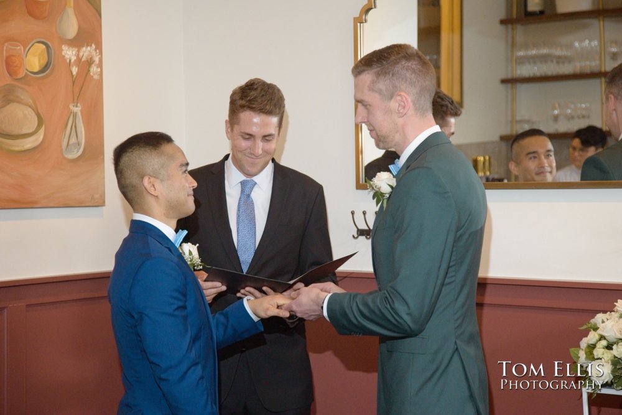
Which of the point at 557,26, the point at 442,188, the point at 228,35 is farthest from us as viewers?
the point at 228,35

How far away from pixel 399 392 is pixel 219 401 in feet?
3.24

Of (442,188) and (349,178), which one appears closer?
(442,188)

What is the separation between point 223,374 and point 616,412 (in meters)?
1.98

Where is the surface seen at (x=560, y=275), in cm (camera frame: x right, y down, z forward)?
(129, 35, 343)

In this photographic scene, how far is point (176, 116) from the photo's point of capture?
445 cm

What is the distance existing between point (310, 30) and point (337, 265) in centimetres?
198

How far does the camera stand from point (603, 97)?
10.8 ft

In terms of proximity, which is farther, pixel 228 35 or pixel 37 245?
pixel 228 35

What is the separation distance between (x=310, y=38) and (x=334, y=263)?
1985 millimetres

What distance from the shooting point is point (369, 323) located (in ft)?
6.75

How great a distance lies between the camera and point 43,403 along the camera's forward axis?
11.8 ft

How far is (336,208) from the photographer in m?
4.06

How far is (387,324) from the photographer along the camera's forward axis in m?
2.00

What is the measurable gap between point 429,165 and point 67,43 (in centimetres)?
255

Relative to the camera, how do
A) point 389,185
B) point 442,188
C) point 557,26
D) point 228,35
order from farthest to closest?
point 228,35 > point 557,26 > point 389,185 > point 442,188

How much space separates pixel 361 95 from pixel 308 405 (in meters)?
1.46

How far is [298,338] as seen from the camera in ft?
9.80

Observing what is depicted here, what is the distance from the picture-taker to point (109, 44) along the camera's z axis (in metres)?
3.98

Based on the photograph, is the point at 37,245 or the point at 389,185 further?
the point at 37,245

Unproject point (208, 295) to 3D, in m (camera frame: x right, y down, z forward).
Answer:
(-0.42, 0.36, 2.71)

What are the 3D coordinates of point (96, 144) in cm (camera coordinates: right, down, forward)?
(-125, -37, 386)

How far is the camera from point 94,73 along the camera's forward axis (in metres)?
3.86
